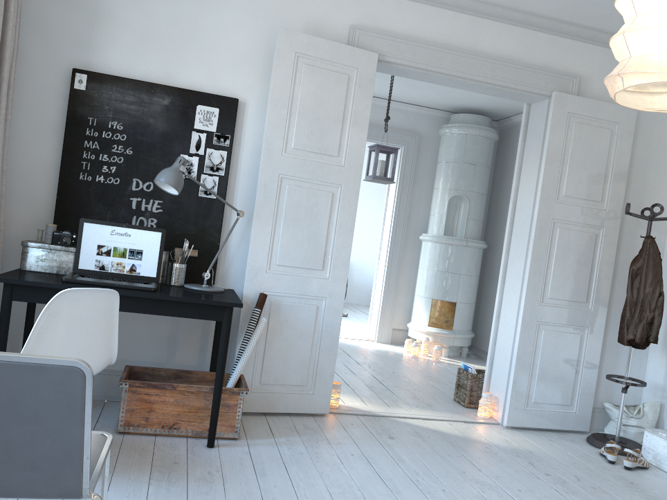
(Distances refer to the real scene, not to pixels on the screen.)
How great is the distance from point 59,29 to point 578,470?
394 centimetres

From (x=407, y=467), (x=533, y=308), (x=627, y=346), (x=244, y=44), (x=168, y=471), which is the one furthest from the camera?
(x=627, y=346)

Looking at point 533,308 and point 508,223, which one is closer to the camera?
point 533,308

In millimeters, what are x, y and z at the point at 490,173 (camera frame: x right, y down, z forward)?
(1789, -868, 7017)

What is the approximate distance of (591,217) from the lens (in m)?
4.31

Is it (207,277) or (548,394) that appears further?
(548,394)

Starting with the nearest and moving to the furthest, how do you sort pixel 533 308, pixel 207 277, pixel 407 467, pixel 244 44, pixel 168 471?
pixel 168 471 → pixel 407 467 → pixel 207 277 → pixel 244 44 → pixel 533 308

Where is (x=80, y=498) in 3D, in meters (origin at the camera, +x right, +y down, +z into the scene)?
(-0.62, 0.61, 1.49)

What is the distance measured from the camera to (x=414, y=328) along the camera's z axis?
695cm

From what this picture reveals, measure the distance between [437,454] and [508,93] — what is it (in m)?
2.47

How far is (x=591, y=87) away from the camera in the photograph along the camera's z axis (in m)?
4.36

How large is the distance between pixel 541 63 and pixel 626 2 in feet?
9.67

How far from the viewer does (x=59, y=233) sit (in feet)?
10.6

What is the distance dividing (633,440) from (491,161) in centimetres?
363

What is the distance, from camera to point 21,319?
3563mm

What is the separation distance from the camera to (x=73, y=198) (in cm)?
354

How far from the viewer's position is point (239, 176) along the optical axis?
3813mm

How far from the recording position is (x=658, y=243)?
14.9ft

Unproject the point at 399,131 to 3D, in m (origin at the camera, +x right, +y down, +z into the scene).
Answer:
(0.77, -1.38, 7.16)

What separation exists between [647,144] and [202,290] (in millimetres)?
3356

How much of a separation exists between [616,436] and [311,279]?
235cm

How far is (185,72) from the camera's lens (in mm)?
3709
